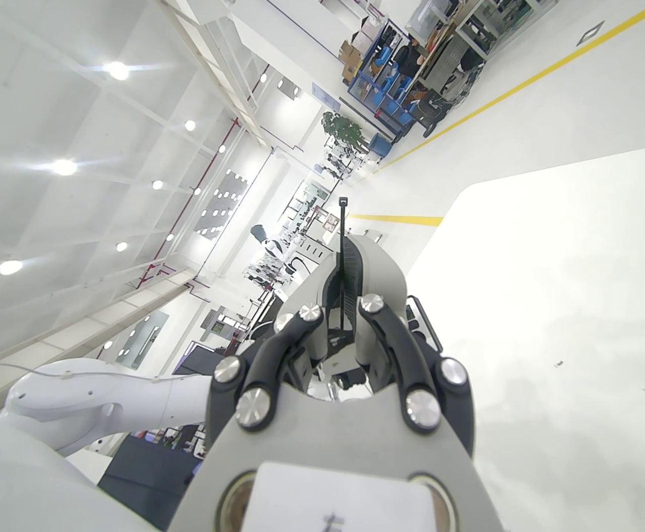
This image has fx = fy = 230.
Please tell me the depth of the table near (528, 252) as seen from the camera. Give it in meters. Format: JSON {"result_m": 0.45}
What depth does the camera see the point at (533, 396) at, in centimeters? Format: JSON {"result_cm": 32}
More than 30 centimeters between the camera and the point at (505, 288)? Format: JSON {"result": true}
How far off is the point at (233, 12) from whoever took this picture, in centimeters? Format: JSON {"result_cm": 390}
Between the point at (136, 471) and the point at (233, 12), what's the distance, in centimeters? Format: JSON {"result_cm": 718}
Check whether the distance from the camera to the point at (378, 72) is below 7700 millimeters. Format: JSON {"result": true}
